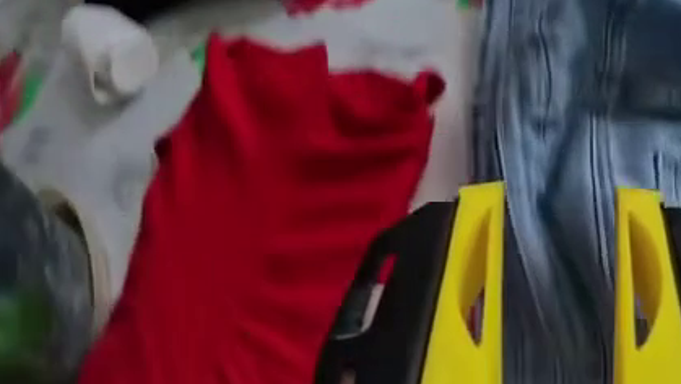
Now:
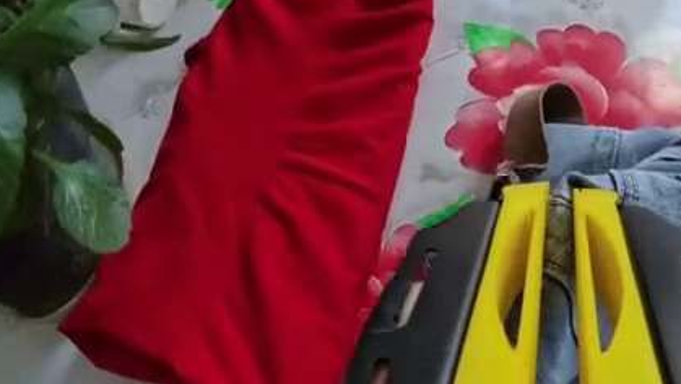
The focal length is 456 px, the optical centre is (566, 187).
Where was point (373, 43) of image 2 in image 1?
[347, 181]
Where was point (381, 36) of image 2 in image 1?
[358, 174]
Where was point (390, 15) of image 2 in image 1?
[370, 148]
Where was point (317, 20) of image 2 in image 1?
[286, 136]
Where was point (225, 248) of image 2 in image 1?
out of view
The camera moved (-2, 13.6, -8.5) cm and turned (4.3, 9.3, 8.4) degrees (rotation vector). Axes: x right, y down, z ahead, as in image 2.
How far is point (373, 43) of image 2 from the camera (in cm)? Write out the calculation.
Match in image 1: (347, 181)
Lens distortion: too large to triangulate
Depth by eye ≈ 29.7 cm
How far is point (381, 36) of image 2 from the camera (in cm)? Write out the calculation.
Match in image 1: (358, 174)
Lens distortion: too large to triangulate
Depth by eye ≈ 29.8 cm
